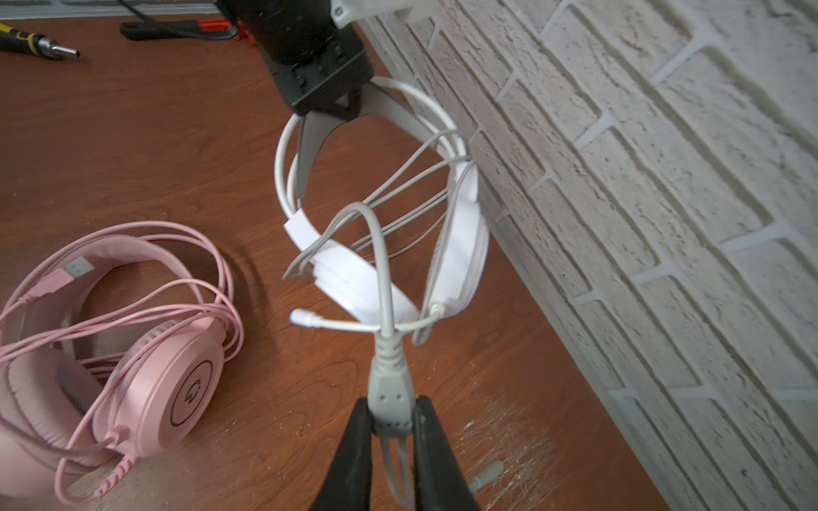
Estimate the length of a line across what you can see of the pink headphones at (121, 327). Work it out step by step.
True span ≈ 25.6 cm
Edges: (121, 224), (121, 477)
Span in pixels = 477 − 224 = 253 px
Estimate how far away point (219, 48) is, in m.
0.496
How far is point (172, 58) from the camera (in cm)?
46.1
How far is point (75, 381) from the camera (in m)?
0.246
